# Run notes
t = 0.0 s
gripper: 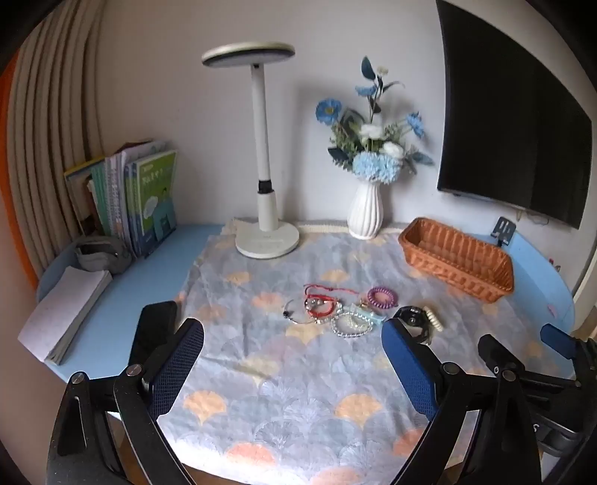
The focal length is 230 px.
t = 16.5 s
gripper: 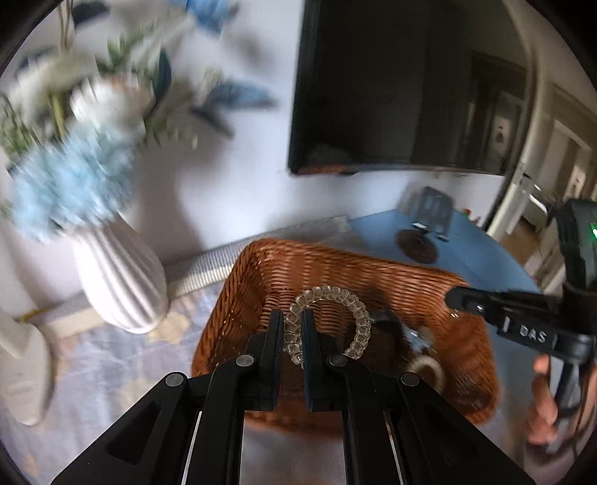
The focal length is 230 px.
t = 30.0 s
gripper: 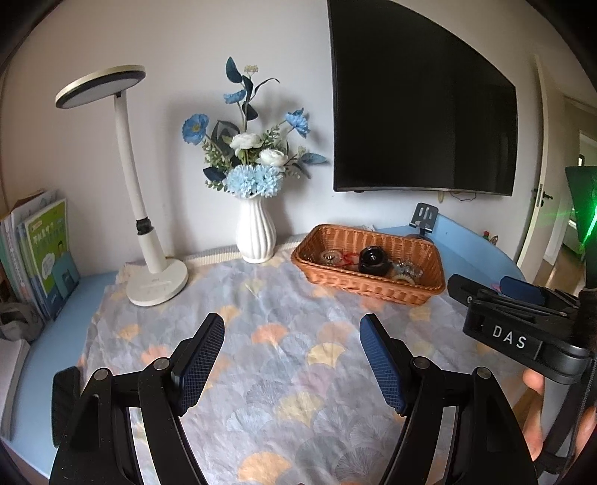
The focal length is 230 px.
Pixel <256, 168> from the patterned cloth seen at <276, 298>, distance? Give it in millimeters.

approx 252 millimeters

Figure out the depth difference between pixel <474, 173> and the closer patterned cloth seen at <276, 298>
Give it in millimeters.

About 131 millimeters.

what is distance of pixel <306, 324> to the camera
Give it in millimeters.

Around 369 millimeters.

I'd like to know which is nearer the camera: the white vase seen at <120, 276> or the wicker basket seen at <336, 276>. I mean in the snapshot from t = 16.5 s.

It looks like the white vase is nearer.

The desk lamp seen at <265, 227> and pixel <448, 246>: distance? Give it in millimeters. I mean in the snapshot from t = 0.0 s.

It comes to 492 millimeters.

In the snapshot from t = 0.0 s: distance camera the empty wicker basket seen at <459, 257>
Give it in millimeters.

It's 481 millimeters away.

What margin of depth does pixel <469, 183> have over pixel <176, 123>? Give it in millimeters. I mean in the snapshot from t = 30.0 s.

Pixel <469, 183> is farther by 162 millimeters.

